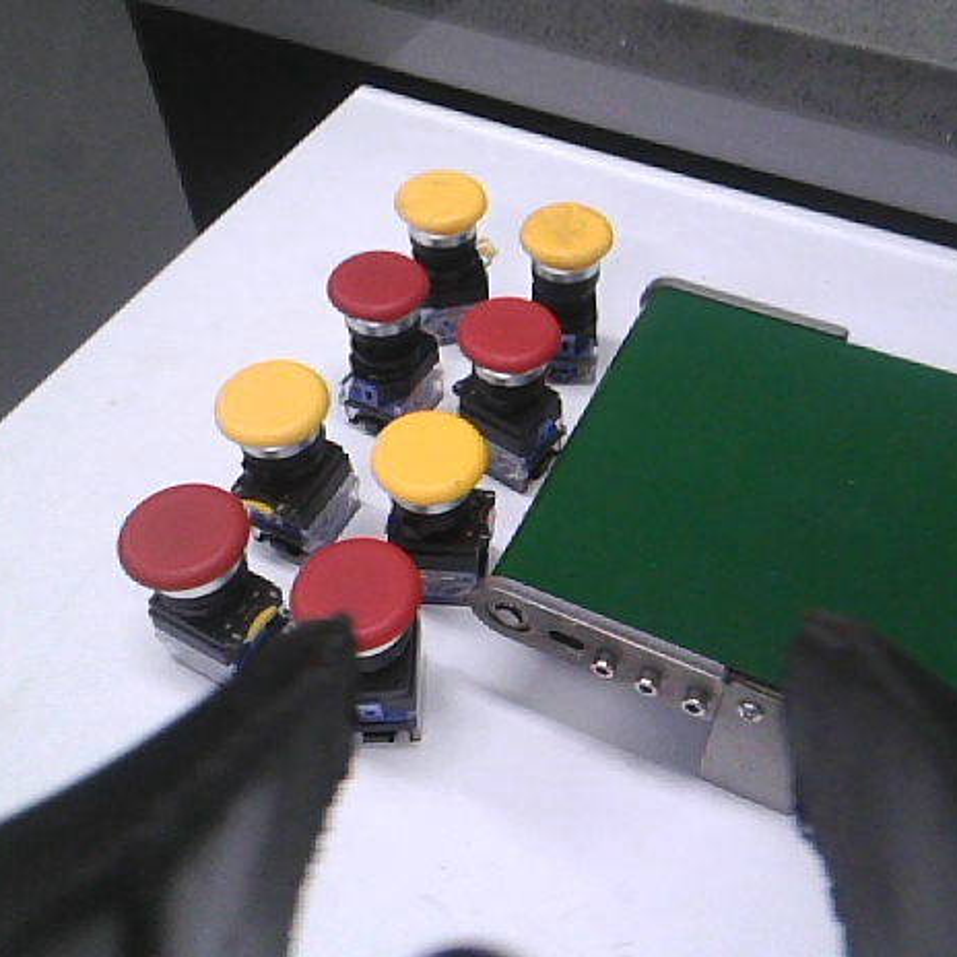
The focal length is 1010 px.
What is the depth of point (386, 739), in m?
0.345
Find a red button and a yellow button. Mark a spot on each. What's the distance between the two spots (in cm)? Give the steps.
Red button: at (182, 541), depth ~ 30.8 cm
Yellow button: at (430, 458), depth ~ 33.2 cm
Gap in the image plane ~ 7.5 cm
Depth gap = 33.2 - 30.8 = 2.4 cm
Total distance = sqrt(gap in the image plane**2 + depth gap**2) = sqrt(7.5**2 + 2.4**2) = 7.9 cm
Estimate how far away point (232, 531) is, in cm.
31.2
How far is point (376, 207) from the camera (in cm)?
53.7
